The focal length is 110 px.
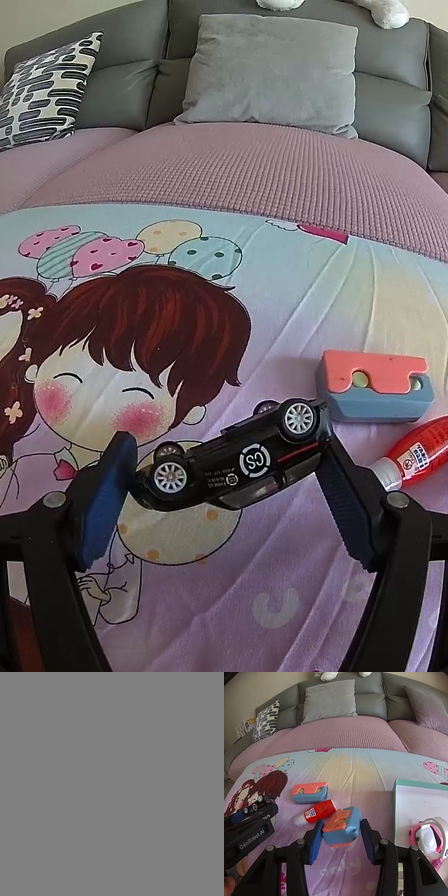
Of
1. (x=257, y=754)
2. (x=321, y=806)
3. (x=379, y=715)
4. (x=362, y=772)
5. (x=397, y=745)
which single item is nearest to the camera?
(x=321, y=806)

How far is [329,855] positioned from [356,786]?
13.0 centimetres

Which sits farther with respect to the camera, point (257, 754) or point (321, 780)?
point (257, 754)

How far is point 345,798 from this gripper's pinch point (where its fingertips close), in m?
0.07

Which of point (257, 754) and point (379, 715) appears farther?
point (379, 715)

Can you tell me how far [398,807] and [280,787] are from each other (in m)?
0.26

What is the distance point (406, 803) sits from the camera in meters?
0.15

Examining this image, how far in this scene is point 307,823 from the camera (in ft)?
0.54

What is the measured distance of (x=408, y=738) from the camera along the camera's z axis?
0.37 metres

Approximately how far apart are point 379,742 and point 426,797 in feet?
0.84

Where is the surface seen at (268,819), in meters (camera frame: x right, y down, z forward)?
(-0.072, 0.036, 0.091)

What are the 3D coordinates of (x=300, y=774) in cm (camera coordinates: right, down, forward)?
(-9.0, -2.5, 25.4)

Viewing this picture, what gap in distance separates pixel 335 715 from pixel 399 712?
489 millimetres

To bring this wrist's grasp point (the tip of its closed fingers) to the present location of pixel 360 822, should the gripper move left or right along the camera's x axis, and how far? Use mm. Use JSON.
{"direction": "right", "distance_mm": 19}

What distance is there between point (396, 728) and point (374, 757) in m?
0.46

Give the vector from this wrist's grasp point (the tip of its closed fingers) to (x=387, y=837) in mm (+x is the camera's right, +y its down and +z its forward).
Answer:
(68, 29, 3)

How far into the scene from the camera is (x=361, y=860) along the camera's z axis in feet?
0.38

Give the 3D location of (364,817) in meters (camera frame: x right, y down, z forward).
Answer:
(0.045, 0.052, 0.158)

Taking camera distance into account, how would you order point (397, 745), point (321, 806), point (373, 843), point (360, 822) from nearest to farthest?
point (373, 843), point (360, 822), point (321, 806), point (397, 745)

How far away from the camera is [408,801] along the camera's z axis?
0.15 meters

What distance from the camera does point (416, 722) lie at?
1.519 feet

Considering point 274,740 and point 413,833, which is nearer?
point 413,833

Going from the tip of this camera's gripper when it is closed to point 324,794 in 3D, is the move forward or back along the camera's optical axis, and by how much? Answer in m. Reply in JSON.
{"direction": "forward", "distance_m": 0.057}

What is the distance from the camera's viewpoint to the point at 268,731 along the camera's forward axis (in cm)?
76.3

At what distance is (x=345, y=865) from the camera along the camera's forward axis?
0.11 meters

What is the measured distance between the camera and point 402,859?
0.05 m

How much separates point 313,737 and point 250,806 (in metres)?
0.39
